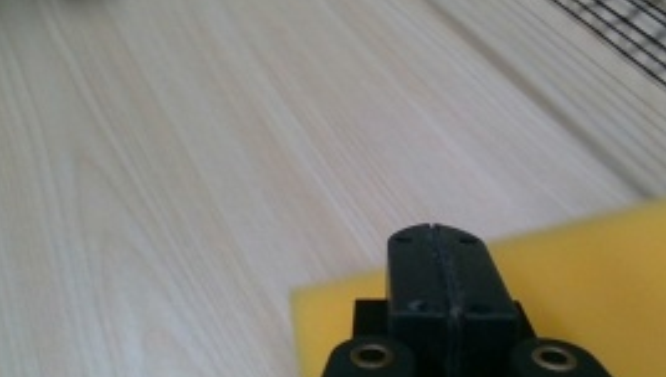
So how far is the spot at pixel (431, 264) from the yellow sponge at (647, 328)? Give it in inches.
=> 3.3
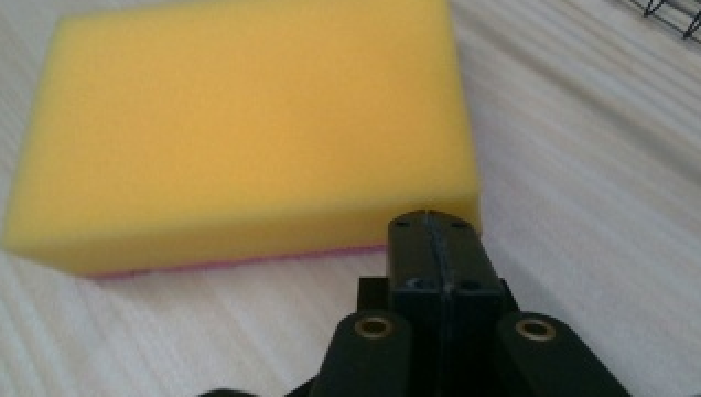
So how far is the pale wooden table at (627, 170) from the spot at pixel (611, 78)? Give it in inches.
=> 1.2
